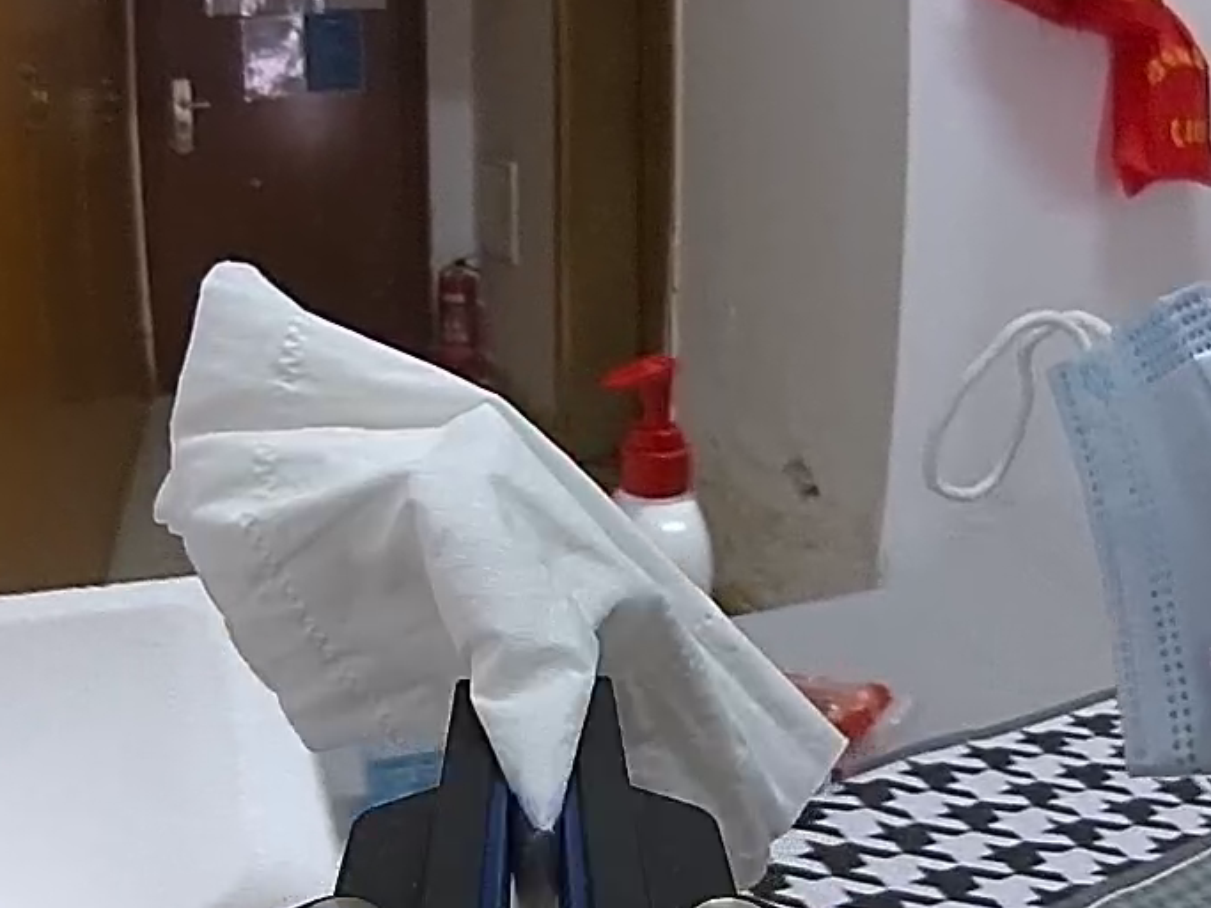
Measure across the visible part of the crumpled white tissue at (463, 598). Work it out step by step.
True size ≈ 4.9 cm
Edges: (321, 756), (579, 471)
Apparent size = √((579 - 321)² + (756 - 471)²) = 384 px
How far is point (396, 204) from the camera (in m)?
3.870
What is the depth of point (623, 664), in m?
0.127
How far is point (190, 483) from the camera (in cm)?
13.5
